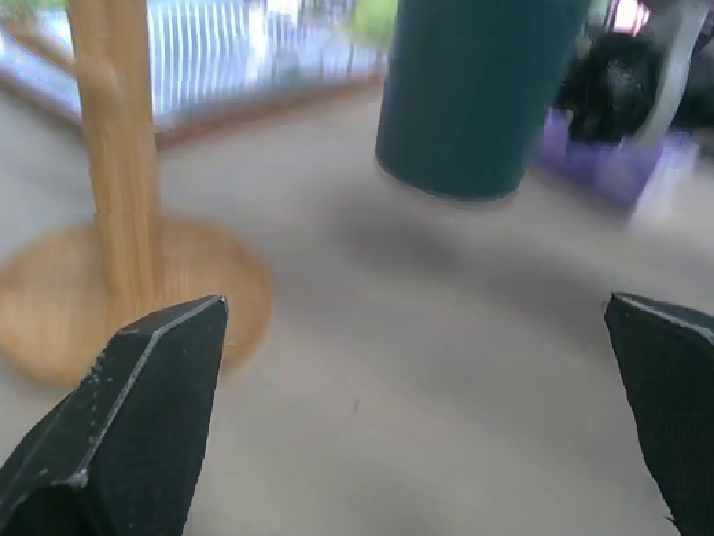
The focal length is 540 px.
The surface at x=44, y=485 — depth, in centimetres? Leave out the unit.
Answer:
5.4
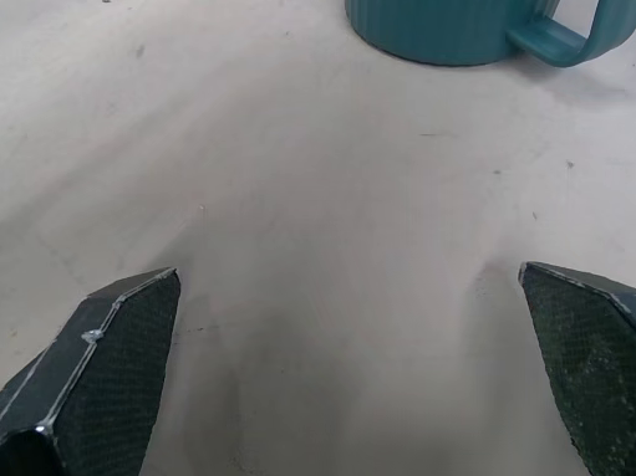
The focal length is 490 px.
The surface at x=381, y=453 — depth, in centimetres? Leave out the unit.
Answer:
9.1
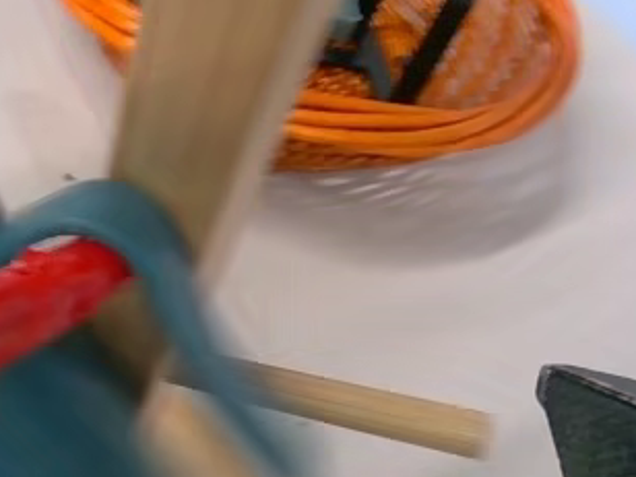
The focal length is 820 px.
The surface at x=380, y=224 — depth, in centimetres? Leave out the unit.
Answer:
35.6
